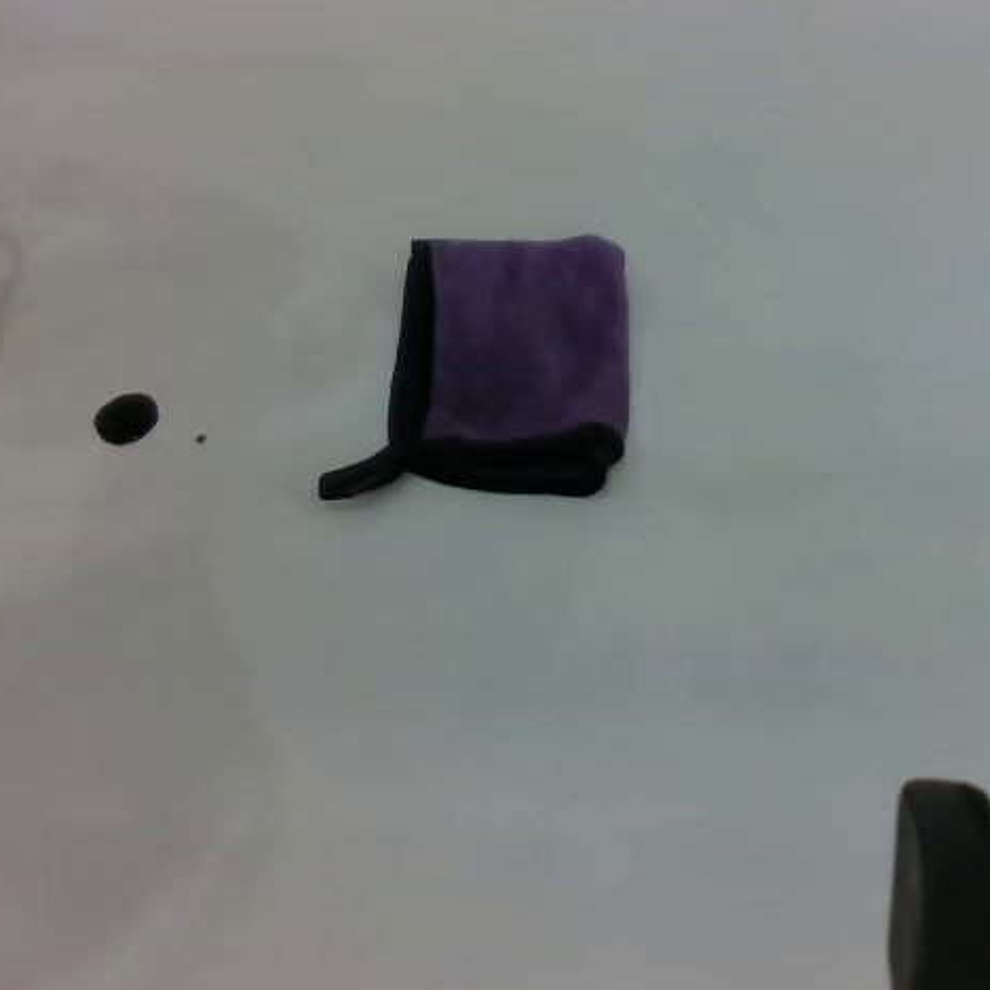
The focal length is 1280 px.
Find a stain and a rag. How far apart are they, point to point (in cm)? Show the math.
Stain: pixel (125, 419), depth ≈ 57.3 cm
Rag: pixel (520, 349), depth ≈ 57.4 cm
Gap across the image ≈ 17.7 cm
Depth gap = 57.4 - 57.3 = 0.1 cm
Distance = √(gap across the image² + depth gap²) = √(17.7² + 0.1²) = 17.7 cm
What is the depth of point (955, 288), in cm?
60.8
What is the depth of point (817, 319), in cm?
59.9
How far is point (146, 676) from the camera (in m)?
0.510
